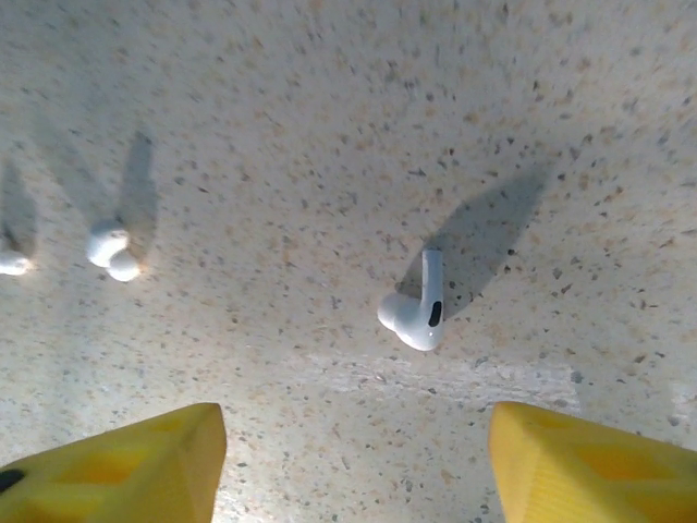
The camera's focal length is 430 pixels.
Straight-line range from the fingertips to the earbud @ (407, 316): 4.7 cm.
